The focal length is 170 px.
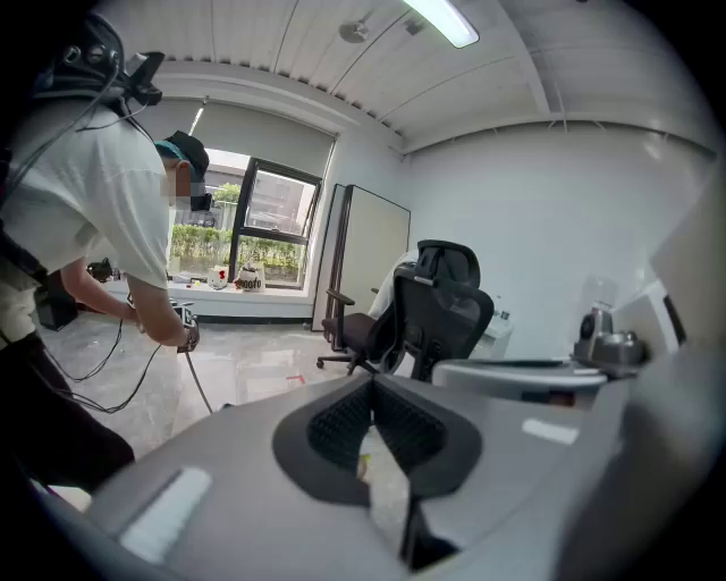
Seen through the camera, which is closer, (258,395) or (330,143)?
(258,395)

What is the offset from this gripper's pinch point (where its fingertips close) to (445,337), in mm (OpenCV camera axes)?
(305, 130, 513)

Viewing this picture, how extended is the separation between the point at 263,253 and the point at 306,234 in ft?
1.782

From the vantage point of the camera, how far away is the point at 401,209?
1.928 meters

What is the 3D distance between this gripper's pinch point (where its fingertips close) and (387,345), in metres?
0.977

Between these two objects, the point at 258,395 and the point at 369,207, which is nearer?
the point at 258,395

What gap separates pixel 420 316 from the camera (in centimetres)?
74.0

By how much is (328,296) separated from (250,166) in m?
1.655

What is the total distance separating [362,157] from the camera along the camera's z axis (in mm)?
1746

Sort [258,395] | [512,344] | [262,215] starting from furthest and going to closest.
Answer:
1. [262,215]
2. [512,344]
3. [258,395]

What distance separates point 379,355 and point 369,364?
258mm

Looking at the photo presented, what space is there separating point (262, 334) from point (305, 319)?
0.512 m

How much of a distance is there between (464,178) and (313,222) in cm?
172.2

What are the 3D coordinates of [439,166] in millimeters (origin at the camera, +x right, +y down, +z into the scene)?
(880, -1478, 1674)

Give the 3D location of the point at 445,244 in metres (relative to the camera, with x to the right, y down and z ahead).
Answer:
(0.289, -0.168, 0.576)

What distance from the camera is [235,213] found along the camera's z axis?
1.456 meters

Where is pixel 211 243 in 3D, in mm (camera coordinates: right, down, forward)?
(-1634, -506, 1429)

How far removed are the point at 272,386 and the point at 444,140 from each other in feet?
9.464

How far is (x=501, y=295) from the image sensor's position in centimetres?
118.2

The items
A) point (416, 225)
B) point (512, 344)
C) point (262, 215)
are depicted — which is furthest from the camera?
point (416, 225)

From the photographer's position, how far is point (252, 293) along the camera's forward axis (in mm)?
1571

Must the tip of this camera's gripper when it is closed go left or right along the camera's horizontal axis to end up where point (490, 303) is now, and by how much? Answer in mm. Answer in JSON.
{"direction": "right", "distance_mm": 380}

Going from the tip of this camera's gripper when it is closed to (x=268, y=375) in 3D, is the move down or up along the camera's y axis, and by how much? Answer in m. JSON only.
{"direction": "down", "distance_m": 0.571}

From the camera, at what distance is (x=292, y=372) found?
118.5cm

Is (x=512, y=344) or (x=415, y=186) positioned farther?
(x=415, y=186)

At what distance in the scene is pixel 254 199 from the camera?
1527mm

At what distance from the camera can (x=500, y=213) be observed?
3.888 feet
